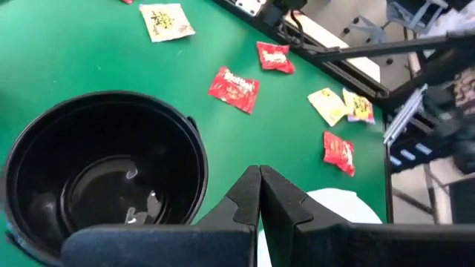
If I exchange the positions of the red candy packet at (234, 89) and the yellow candy packet at (358, 104), which way does the yellow candy packet at (358, 104) travel in this photo, right or left?
left
Suppose a coordinate system puts the yellow candy packet at (358, 104) at a higher x than the red candy packet at (234, 89). Toward which image side, right or left, does x increase?
right
Turning the photo upside down by spinning it 180 degrees, on which side would the black bucket at (106, 166) appear, left or right?
right
